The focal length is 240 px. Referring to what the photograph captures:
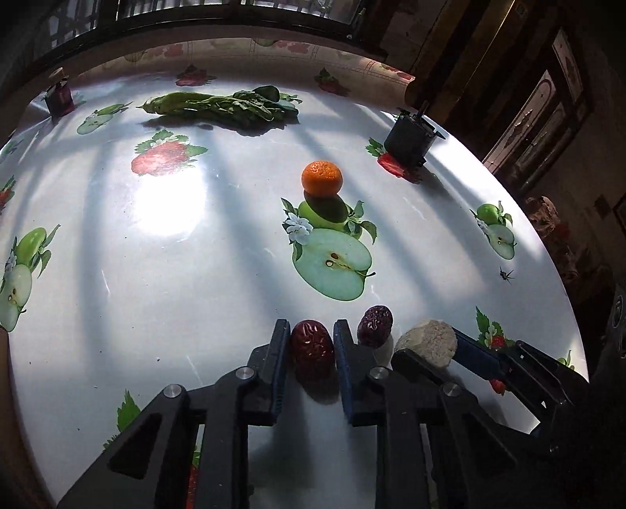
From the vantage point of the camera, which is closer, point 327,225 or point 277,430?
point 277,430

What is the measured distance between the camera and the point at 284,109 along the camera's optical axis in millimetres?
244

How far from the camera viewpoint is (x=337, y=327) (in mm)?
112

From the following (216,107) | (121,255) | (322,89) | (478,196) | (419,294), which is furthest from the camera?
(322,89)

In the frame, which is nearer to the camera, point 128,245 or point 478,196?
point 128,245

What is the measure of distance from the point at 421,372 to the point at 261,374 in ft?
0.248

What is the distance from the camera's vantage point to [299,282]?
0.146m

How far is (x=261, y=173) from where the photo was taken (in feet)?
0.619

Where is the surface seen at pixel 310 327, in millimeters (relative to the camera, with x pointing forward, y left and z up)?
(114, 1, -31)

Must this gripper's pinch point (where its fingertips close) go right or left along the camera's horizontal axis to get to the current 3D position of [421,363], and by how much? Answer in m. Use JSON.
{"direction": "right", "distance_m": 0.053}

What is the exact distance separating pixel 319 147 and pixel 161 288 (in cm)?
20.6

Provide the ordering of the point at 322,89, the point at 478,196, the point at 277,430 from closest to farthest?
the point at 277,430 → the point at 478,196 → the point at 322,89

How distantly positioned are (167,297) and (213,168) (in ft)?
0.378

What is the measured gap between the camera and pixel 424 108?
0.237m

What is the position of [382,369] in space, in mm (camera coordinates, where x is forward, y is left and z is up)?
(77, -25, -37)

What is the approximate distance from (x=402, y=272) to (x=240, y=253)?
11.8cm

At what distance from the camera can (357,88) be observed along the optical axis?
1.313 ft

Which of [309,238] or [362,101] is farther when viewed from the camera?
[362,101]

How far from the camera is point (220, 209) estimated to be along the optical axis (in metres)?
0.157

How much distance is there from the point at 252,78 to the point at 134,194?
33.1 centimetres

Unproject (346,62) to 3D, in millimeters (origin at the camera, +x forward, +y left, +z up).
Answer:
(357, -70, 409)

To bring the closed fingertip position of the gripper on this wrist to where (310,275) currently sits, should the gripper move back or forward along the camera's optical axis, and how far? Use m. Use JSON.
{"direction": "forward", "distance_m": 0.020}

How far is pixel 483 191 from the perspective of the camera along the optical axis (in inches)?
11.46

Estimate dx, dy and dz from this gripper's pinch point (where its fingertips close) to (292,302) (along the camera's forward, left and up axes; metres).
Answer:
(0.007, 0.011, 0.013)

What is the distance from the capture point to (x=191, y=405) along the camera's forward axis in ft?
0.205

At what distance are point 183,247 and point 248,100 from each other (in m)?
0.190

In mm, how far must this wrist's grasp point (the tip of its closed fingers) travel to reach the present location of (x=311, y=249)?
54
